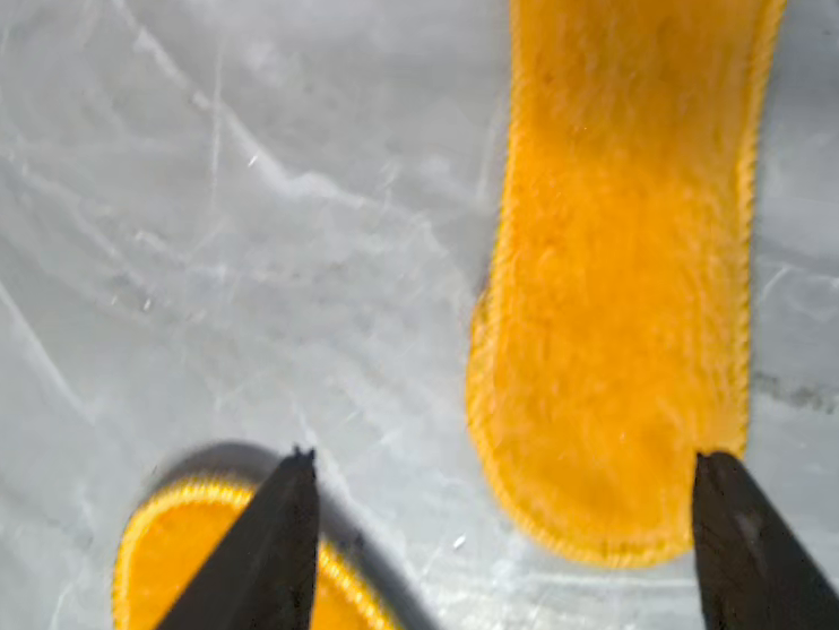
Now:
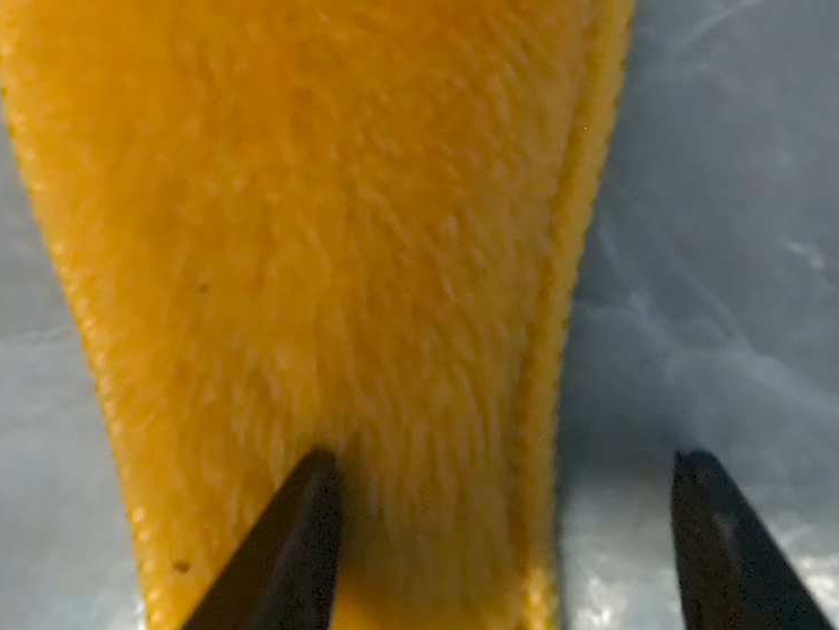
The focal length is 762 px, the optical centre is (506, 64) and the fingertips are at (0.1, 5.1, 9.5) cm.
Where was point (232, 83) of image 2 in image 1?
out of view
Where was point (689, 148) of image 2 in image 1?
out of view
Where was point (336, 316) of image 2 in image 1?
out of view
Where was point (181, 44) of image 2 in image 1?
out of view
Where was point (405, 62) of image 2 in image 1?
out of view
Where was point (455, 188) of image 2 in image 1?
out of view
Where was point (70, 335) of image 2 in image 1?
out of view
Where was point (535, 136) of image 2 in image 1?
out of view
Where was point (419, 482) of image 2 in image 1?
[701, 49]
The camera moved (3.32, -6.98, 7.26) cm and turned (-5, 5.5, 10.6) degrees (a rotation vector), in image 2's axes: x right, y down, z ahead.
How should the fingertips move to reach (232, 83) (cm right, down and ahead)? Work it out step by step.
Match in image 1: out of view, so can't triangulate
Estimated depth ≈ 9.6 cm
Right of the camera = (x - centre x) · depth / focal length = (232 - 506) · 9.6 / 762 = -3.5 cm
Down from the camera = (y - centre y) · depth / focal length = (83 - 64) · 9.6 / 762 = 0.2 cm
From the fingertips = (right, down, depth) - fingertips = (-3.5, 0.2, 9.6) - (0.1, 5.1, 9.5) = (-3.6, -4.9, 0.1) cm
Between the fingers? no
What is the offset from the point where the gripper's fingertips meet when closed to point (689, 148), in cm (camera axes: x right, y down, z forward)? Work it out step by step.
Match in image 1: out of view, so can't triangulate
Estimated depth ≈ 9.9 cm
Right of the camera = (x - centre x) · depth / focal length = (689 - 506) · 9.9 / 762 = 2.4 cm
Down from the camera = (y - centre y) · depth / focal length = (148 - 64) · 9.9 / 762 = 1.1 cm
From the fingertips = (right, down, depth) - fingertips = (2.4, 1.1, 9.9) - (0.1, 5.1, 9.5) = (2.3, -4.0, 0.4) cm
Between the fingers? no
